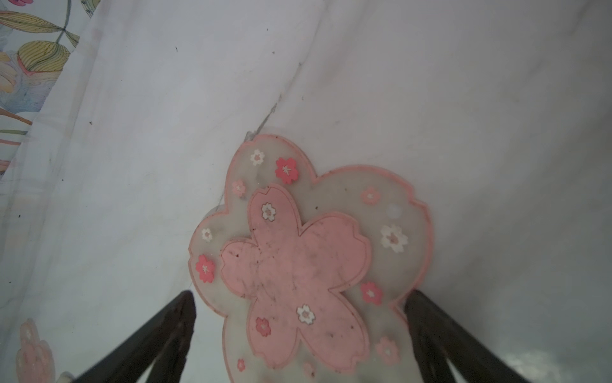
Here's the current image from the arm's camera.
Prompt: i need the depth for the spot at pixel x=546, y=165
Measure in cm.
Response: About 7.7 centimeters from the camera.

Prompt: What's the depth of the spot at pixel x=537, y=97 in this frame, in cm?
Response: Approximately 7.7 centimeters.

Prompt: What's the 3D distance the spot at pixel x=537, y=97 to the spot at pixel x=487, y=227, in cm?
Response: Roughly 4.7 centimeters.

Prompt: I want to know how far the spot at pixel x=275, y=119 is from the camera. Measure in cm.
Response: It's about 12.8 centimeters away.

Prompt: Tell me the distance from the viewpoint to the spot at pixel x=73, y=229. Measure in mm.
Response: Depth: 256 millimeters.

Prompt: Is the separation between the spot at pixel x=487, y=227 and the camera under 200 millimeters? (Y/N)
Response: Y

